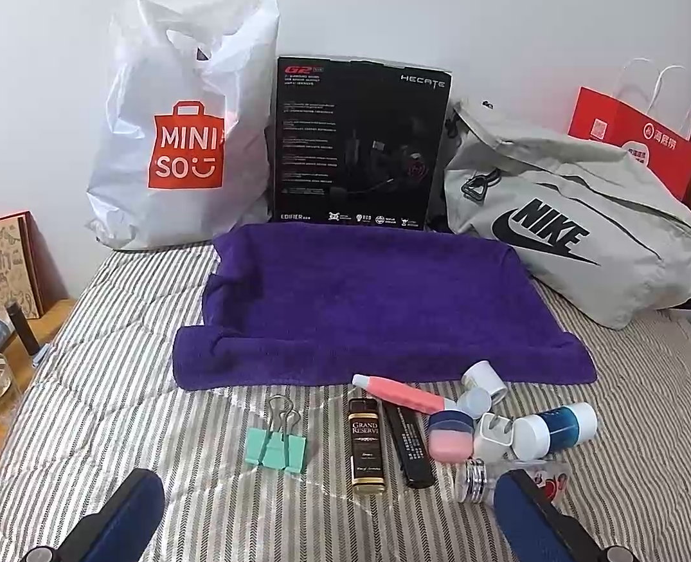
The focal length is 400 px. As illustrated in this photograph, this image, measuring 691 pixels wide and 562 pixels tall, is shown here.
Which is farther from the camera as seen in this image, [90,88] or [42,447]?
[90,88]

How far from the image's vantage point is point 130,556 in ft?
0.219

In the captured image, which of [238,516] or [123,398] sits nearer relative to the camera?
[238,516]

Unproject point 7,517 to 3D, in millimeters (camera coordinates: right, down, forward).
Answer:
(-260, 162, 175)

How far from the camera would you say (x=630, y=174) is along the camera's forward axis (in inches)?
15.86

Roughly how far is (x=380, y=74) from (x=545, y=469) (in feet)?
1.455

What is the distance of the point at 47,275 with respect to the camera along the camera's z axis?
64.5 cm

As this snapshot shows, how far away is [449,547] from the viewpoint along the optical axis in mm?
208

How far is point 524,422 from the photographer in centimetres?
26.6

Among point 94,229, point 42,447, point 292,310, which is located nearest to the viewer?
point 42,447

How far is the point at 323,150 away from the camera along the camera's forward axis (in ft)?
1.601

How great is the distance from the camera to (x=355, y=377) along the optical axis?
0.294 metres

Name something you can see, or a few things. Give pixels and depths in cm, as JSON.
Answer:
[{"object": "pink-blue jar", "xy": [449, 435], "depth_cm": 26.7}, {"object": "gold-black bottle", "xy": [367, 450], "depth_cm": 26.1}, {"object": "grey Nike bag", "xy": [581, 222], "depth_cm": 41.7}, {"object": "black stick", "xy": [411, 447], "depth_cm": 26.4}, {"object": "white Miniso bag", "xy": [182, 138], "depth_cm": 39.2}, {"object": "green binder clip", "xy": [276, 450], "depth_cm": 25.2}]

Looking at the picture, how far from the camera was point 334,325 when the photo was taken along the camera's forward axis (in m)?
0.378

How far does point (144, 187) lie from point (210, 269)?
0.130m

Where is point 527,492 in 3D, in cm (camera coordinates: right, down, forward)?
(4.9, 5.3, 8.5)

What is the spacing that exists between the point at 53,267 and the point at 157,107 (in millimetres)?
480

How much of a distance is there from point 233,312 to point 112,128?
0.291 metres
